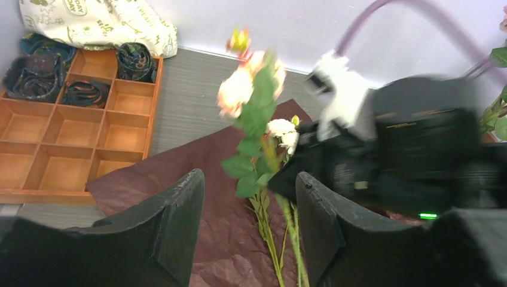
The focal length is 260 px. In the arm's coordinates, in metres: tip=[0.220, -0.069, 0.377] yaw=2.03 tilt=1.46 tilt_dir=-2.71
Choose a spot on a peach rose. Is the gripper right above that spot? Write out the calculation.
Peach rose: at (237, 89)
Where the gripper would land: (191, 267)
Offset right in the picture: about 0.010 m
Offset up in the picture: about 0.161 m
Picture right, in the arm's axes = (cos(yaw), sin(yaw)) = (cos(2.03), sin(2.03)) = (-0.443, 0.896)
Picture up, in the arm's axes = (-sin(yaw), cos(yaw)) = (-0.896, -0.443)
Move = offset right * picture right + offset up * picture up = 0.010 * (-0.443, 0.896) + 0.161 * (-0.896, -0.443) = (-0.149, -0.062) m
Goal = tip + move = (0.220, -0.069) + (-0.149, -0.062) = (0.071, -0.131) m
Distance to move = sqrt((-0.149)^2 + (-0.062)^2) = 0.161 m
Lined up (within 0.02 m)? 0.161 >= 0.02, so no
